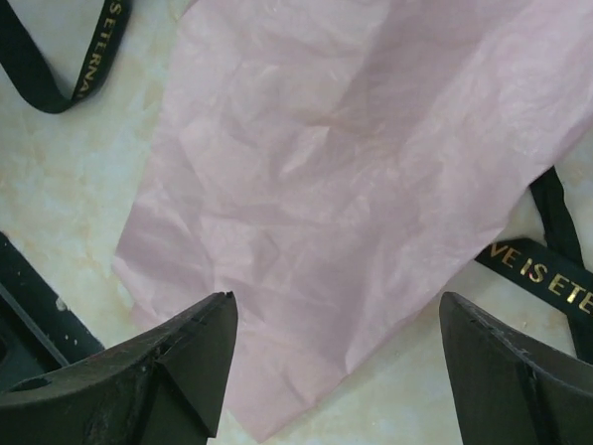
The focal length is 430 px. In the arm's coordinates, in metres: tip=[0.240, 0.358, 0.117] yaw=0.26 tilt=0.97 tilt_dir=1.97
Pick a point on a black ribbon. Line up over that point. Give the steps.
Black ribbon: pixel (22, 62)
Spot straight below the gripper: (363, 294)
Gap right in the image: about -0.238 m
Gap up in the image: about 0.153 m
Image right, in the arm's axes = (cos(yaw), sin(yaw)) = (cos(0.26), sin(0.26)) = (0.966, 0.257)
Image up, in the arm's axes = (-sin(yaw), cos(yaw)) = (-0.257, 0.966)
Move = gap right * image right + gap up * image up = -0.238 * (0.966, 0.257) + 0.153 * (-0.257, 0.966) = (-0.269, 0.087) m
Goal = tip + move = (0.240, 0.358) + (-0.269, 0.087) = (-0.029, 0.445) m
Length of the move = sqrt((-0.269)^2 + 0.087^2) = 0.283 m
Lined up to begin with (within 0.02 m)? 0.283 >= 0.02, so no
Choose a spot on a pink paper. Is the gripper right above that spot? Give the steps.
Pink paper: pixel (368, 119)
Spot straight below the gripper: (363, 294)
Gap right in the image: about 0.006 m
Gap up in the image: about 0.079 m
Image right, in the arm's axes = (cos(yaw), sin(yaw)) = (cos(0.26), sin(0.26)) = (0.966, 0.257)
Image up, in the arm's axes = (-sin(yaw), cos(yaw)) = (-0.257, 0.966)
Move = gap right * image right + gap up * image up = 0.006 * (0.966, 0.257) + 0.079 * (-0.257, 0.966) = (-0.015, 0.078) m
Goal = tip + move = (0.240, 0.358) + (-0.015, 0.078) = (0.225, 0.436) m
Length of the move = sqrt((-0.015)^2 + 0.078^2) = 0.079 m
Lined up (within 0.02 m)? 0.079 >= 0.02, so no
